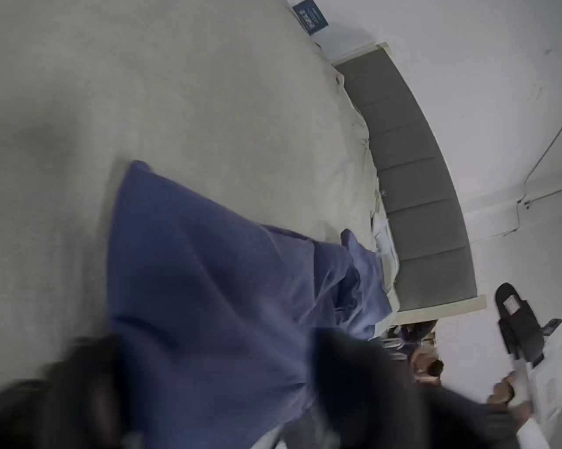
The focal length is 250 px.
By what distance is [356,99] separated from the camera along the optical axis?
954 mm

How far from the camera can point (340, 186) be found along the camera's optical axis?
1.487 feet

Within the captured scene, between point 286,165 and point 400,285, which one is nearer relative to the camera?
point 286,165

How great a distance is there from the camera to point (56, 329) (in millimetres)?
59

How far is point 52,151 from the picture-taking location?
68 millimetres

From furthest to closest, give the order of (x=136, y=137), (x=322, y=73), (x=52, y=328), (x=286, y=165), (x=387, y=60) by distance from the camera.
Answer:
(x=387, y=60)
(x=322, y=73)
(x=286, y=165)
(x=136, y=137)
(x=52, y=328)

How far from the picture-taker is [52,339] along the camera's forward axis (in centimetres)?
5.6

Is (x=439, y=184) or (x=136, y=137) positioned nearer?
(x=136, y=137)

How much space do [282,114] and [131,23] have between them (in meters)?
0.209

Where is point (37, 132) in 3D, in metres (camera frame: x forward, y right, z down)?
(0.061, -0.096, -0.038)

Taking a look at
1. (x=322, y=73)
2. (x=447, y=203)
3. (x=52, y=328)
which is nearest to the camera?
(x=52, y=328)

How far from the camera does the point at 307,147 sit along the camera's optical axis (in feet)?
1.122

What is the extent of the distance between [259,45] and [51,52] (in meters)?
0.291

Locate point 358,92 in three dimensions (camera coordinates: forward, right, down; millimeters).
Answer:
(955, 356, -564)

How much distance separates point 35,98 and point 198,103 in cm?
11.1

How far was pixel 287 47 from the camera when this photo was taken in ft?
1.371

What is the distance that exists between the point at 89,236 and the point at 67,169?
3.1cm

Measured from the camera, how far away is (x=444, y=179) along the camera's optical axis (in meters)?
0.734

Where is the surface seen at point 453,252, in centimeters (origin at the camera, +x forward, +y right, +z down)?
(68.4, 56.0, 8.7)

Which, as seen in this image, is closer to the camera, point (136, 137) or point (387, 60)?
point (136, 137)

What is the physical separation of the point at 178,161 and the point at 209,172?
1.03 inches

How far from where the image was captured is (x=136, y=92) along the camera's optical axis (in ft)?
0.358

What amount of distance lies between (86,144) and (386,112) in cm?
103.1
